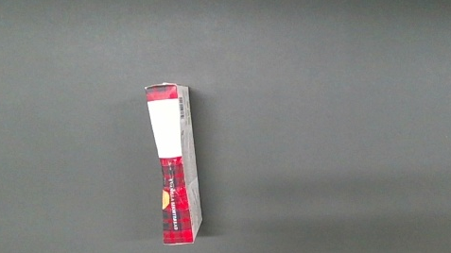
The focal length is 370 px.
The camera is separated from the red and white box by 430 millimetres.
